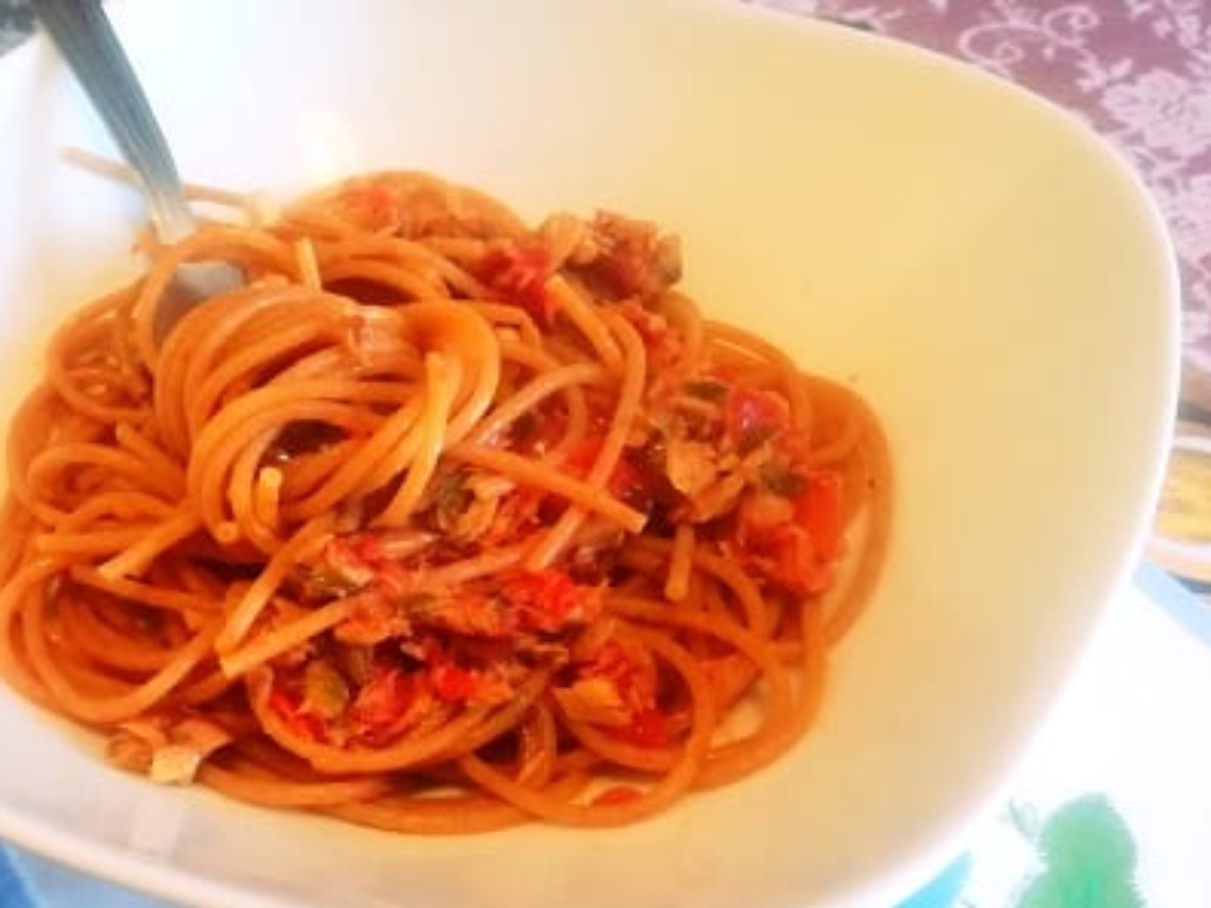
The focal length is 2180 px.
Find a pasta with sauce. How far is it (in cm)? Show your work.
Pixel: (435, 521)
Opposite edges: (1, 509), (888, 533)
Span in pixels = sqrt((888 - 1)^2 + (533 - 509)^2) = 887 px
Actual span ≈ 14.0 cm
Distance from the camera = focal length * actual span / span in pixels = 2180 * 14.0 / 887 = 34.4 cm
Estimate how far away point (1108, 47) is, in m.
0.490
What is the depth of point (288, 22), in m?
0.401
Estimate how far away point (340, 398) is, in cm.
34.4
